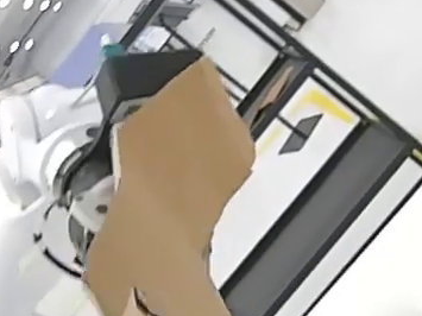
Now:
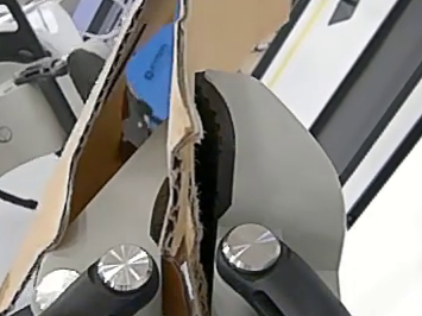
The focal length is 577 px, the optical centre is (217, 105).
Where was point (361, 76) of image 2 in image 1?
[304, 204]
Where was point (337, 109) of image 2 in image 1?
[277, 233]
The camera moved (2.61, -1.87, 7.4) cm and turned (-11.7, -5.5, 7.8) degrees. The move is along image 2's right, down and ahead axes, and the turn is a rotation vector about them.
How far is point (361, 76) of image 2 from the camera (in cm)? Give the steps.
Match in image 1: (304, 204)
Lens distortion: small
Corrected for the turn = (304, 204) rotated by (11.7, 5.5, -7.8) degrees = (365, 70)
Disparity in y = 70 - 76 = -6 px, too small to triangulate
Estimated depth ≈ 135.9 cm
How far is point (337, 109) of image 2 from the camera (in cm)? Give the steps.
Match in image 1: (277, 233)
Lens distortion: small
Corrected for the turn = (277, 233) rotated by (11.7, 5.5, -7.8) degrees = (341, 101)
Disparity in y = 101 - 109 = -8 px, too small to triangulate
Estimated depth ≈ 138.7 cm
